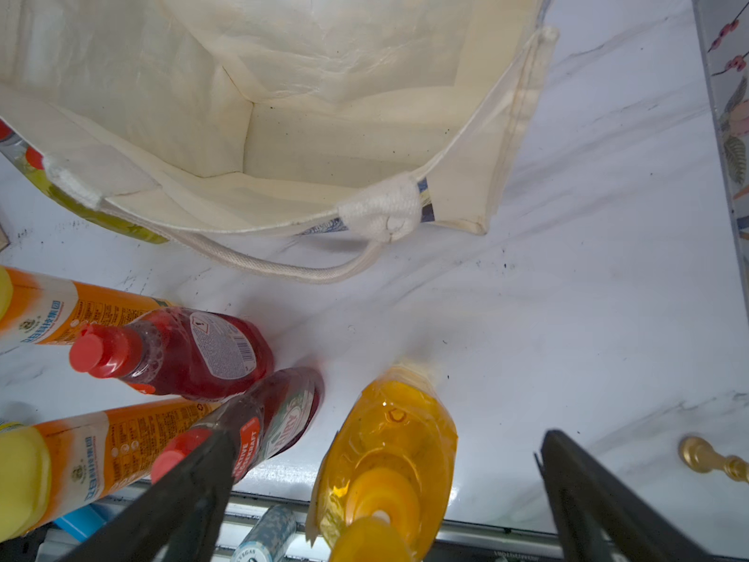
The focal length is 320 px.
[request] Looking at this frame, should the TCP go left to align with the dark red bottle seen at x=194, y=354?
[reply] Yes
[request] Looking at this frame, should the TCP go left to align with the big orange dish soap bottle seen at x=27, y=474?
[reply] Yes
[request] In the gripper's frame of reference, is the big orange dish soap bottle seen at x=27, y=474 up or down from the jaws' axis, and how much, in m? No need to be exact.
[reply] Down: 0.09 m
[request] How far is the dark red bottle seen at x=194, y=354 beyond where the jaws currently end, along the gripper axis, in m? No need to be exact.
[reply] Approximately 0.14 m
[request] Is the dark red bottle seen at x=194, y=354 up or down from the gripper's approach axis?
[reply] Down
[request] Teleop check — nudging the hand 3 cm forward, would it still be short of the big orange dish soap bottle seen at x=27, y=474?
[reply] Yes
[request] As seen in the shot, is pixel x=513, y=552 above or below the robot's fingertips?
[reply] Below
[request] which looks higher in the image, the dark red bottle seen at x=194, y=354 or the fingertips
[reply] The dark red bottle seen at x=194, y=354
